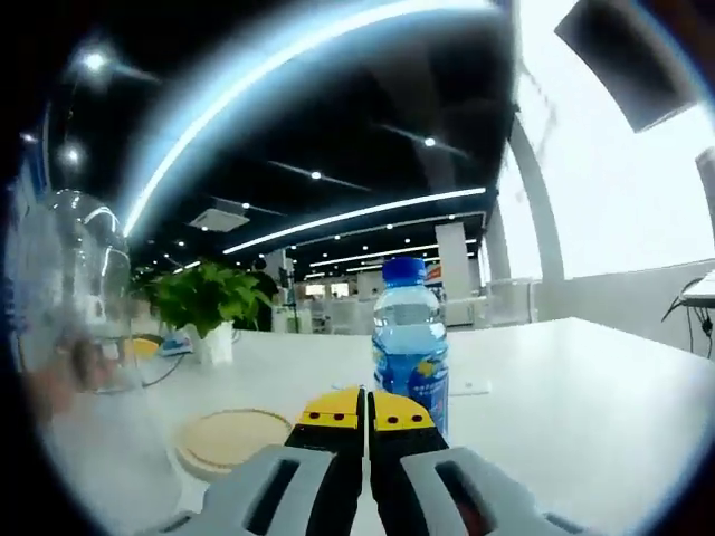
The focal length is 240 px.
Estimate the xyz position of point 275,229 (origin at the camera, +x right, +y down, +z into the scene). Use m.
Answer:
(-1.838, -0.898, 4.432)

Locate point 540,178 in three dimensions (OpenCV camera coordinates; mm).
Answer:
(1645, -918, 1675)

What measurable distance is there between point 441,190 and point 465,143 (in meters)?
1.184

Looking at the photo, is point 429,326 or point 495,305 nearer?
point 429,326

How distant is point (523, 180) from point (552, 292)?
132.1 cm

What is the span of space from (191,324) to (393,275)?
611mm

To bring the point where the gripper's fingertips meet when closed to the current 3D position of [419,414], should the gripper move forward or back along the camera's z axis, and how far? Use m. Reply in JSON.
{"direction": "back", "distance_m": 0.050}

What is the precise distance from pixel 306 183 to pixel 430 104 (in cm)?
210.9

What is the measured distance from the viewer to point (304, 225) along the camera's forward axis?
427.3 centimetres

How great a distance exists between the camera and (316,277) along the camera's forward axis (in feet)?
17.025

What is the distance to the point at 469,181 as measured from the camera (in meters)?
3.536

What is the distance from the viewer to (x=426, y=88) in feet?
5.974

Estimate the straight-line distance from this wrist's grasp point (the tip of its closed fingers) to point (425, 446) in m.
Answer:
0.068

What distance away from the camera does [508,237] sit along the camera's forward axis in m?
3.352

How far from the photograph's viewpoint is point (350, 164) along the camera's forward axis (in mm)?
3038

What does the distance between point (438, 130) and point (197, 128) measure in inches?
106.24

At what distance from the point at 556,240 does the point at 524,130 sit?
116.6cm

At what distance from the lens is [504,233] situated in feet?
11.987

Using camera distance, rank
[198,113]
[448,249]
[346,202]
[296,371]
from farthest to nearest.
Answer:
[448,249]
[346,202]
[198,113]
[296,371]

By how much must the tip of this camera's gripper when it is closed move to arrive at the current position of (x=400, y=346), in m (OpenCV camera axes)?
(0.016, 0.003, 0.058)

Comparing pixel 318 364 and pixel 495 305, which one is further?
pixel 495 305

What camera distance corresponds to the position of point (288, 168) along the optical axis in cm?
289.5

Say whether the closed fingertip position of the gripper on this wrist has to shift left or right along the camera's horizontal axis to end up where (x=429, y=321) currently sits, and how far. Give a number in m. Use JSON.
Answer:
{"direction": "right", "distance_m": 0.040}

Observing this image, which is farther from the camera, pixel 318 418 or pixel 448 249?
pixel 448 249

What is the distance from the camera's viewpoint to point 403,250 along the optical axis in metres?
5.523

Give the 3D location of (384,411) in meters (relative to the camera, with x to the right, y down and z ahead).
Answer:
(0.007, 0.054, 0.082)

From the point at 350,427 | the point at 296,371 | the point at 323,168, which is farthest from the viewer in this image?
the point at 323,168
